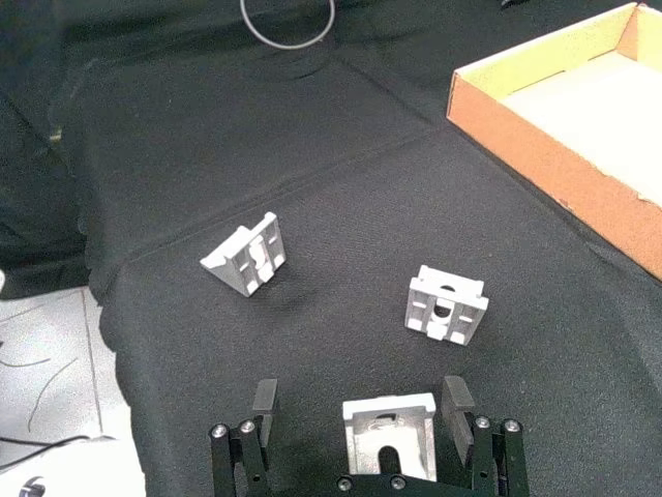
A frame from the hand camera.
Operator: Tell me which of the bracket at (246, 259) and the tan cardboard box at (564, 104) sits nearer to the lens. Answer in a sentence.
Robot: Looking at the bracket at (246, 259) and the tan cardboard box at (564, 104), the camera sits closer to the bracket.
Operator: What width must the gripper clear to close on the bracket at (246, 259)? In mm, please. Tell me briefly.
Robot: The bracket at (246, 259) is roughly 44 mm across.
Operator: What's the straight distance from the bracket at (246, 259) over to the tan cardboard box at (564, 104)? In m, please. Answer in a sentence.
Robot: The segment joining the bracket at (246, 259) and the tan cardboard box at (564, 104) has a length of 0.294 m.
